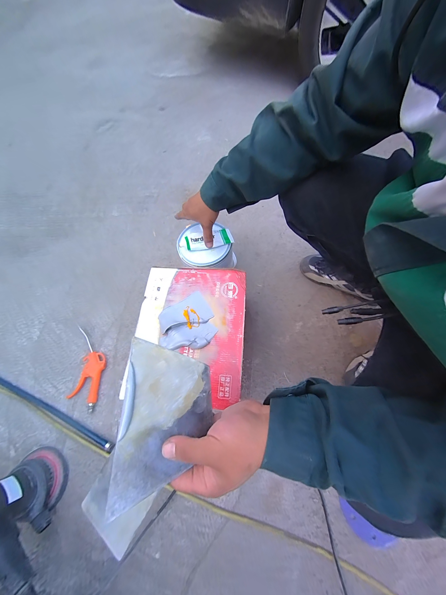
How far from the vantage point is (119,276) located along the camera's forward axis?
2.476 ft

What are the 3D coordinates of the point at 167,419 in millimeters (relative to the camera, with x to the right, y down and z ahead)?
(-67, 146, 249)

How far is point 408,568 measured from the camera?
45.1 centimetres

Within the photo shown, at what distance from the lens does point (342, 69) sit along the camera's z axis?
9.99 inches

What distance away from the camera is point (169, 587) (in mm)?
440

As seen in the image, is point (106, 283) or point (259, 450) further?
point (106, 283)

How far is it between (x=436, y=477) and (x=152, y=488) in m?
0.266

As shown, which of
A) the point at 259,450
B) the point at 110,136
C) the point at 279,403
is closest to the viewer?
the point at 259,450

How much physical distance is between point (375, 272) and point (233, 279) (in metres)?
0.304

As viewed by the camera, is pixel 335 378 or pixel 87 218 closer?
pixel 335 378

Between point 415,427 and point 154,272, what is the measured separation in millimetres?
532

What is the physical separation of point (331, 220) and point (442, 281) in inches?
10.49

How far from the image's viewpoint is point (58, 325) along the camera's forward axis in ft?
2.266

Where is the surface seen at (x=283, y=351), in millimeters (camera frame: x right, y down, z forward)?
(179, 161, 616)

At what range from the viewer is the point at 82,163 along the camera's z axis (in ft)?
3.304

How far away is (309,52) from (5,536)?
185.6cm

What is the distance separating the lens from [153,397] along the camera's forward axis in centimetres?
25.7

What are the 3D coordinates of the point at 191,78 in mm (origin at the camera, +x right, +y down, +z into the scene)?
(-193, -1337, 1272)

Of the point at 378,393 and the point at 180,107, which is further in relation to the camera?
the point at 180,107

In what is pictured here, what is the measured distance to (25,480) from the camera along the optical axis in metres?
0.475

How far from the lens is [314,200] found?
1.316ft

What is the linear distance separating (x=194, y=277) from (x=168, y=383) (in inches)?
11.90

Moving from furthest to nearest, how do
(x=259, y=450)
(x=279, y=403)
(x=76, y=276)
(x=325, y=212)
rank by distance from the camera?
(x=76, y=276) > (x=325, y=212) > (x=279, y=403) > (x=259, y=450)
